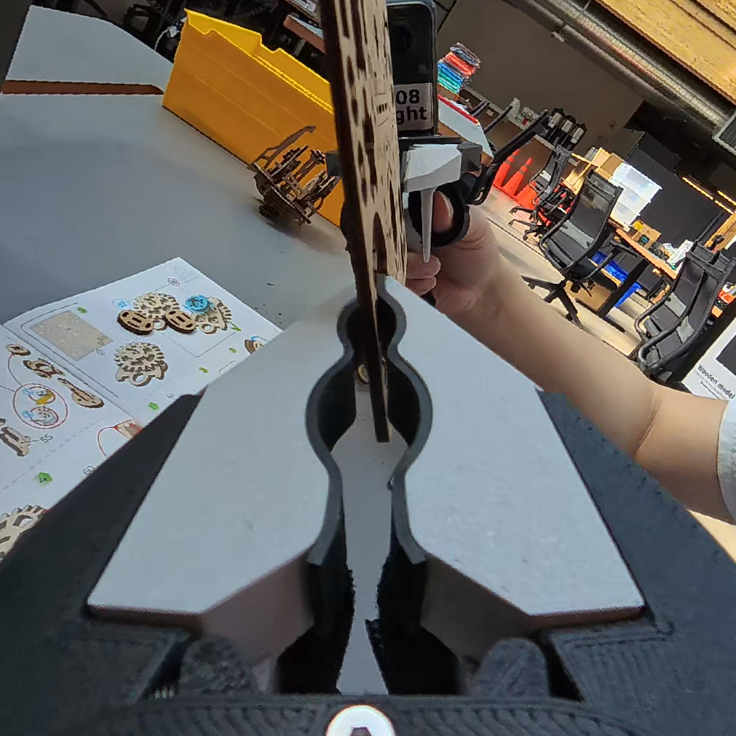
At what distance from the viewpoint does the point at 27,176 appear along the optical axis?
1.245 ft

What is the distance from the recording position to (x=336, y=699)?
55mm

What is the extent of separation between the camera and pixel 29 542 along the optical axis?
74 millimetres

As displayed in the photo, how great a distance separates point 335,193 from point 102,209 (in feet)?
0.971

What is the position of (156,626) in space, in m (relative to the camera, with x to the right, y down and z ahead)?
(-0.023, 0.028, 0.066)

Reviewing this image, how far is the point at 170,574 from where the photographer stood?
0.231 ft

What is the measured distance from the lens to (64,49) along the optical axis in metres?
0.608

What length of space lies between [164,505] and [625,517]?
5.9 cm

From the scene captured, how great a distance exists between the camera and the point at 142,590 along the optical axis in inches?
2.72

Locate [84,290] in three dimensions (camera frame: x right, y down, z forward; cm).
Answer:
(-15.5, -4.5, 32.5)

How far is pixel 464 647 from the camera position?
76mm

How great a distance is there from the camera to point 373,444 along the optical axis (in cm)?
36.8

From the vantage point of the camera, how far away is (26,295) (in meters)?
0.295

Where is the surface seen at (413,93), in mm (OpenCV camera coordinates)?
(30, -178, 366)
